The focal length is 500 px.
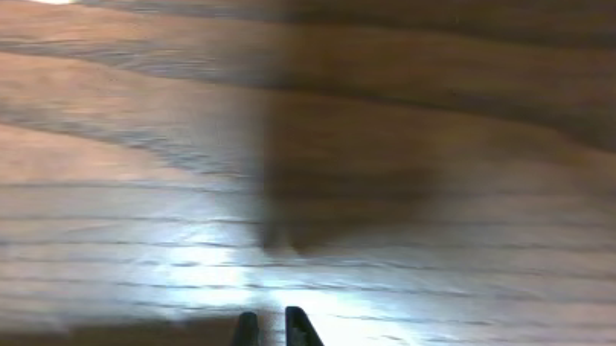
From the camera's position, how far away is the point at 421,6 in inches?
3.92

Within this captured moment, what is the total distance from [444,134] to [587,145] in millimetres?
27

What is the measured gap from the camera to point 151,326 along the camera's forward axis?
0.396 ft

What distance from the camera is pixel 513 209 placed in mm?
107

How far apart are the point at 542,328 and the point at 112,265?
0.327 feet

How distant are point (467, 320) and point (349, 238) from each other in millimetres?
32

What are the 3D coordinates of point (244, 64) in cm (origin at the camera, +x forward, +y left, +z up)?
(10.5, 1.4, 2.3)

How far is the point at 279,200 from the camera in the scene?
0.363ft

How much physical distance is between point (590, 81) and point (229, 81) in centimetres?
7.1

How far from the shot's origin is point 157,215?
114 mm

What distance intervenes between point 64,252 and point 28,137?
0.030m

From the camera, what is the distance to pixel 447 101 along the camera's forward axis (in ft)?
0.339

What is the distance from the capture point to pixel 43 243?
118 mm

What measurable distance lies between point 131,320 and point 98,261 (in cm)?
1.7

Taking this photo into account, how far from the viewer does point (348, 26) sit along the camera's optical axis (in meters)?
0.102

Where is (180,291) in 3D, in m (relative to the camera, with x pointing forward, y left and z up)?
(0.118, 0.031, -0.029)

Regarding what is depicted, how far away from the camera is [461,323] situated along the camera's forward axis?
0.114 meters

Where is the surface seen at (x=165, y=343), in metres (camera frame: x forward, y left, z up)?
(0.122, 0.036, -0.043)
